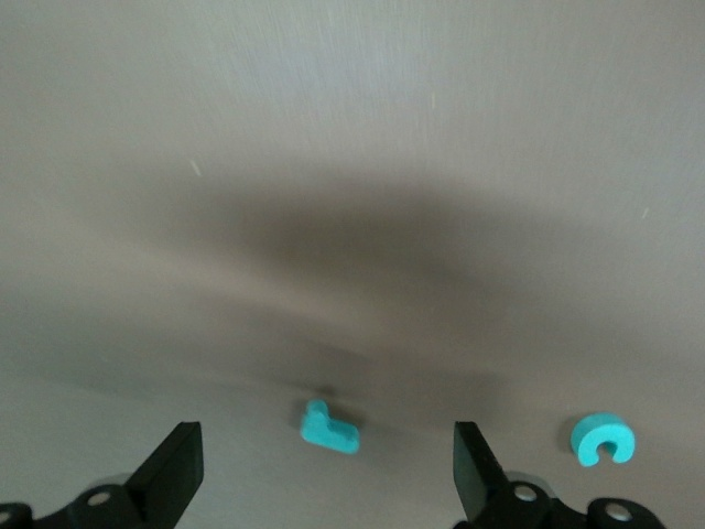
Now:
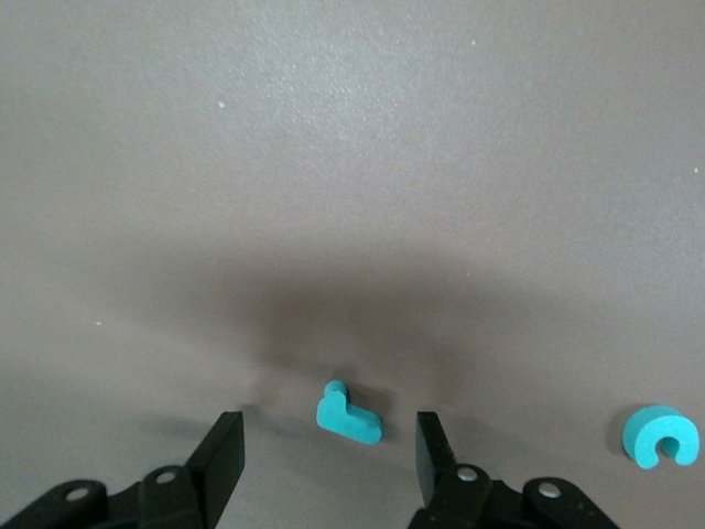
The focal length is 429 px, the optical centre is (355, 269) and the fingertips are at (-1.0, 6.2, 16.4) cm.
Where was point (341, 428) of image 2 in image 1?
[323, 439]
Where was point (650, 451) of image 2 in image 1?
[592, 452]
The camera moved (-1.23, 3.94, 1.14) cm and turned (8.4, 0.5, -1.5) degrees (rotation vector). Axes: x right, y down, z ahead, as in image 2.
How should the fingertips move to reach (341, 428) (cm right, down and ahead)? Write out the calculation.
Match in image 1: (323, 439)
Lens distortion: small
With the camera's turn undone = (323, 439) rotated by (-8.4, -0.5, 1.5) degrees = (311, 516)
Parallax in y = 516 - 428 = 88 px
Pixels from centre = 516 - 269 = 247 px
Depth = (focal length * move down - pixels from centre * move ahead) / parallax = (429 * 3.94 - 247 * 1.14) / 88 = (1690.26 - 281.58) / 88 = 1408.68 / 88 = 16.0 cm
Right of the camera = (x - centre x) * depth / focal length = (341 - 355) * 16.0 / 429 = -0.5 cm
Down from the camera = (y - centre y) * depth / focal length = (428 - 269) * 16.0 / 429 = 5.9 cm
Offset = (right, down, depth) - fingertips = (-0.5, 5.9, 16.0) - (-1.0, 6.2, 16.4) = (0.5, -0.3, -0.4) cm
If I closed now, would that point be between the fingertips? yes
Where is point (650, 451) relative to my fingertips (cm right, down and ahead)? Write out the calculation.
Match in image 1: (592, 452)
Lens distortion: small
With the camera's turn undone = (592, 452) rotated by (-8.4, -0.5, 1.5) degrees = (600, 538)
Parallax in y = 538 - 451 = 87 px
Pixels from centre = 538 - 269 = 269 px
Depth = (focal length * move down - pixels from centre * move ahead) / parallax = (429 * 3.94 - 269 * 1.14) / 87 = (1690.26 - 306.66) / 87 = 1383.6 / 87 = 15.9 cm
Right of the camera ~ 11.1 cm
Down from the camera ~ 6.8 cm
Offset = (right, down, depth) - fingertips = (11.1, 6.8, 15.9) - (-1.0, 6.2, 16.4) = (12.1, 0.6, -0.5) cm
If I closed now, would that point be between the fingertips? no
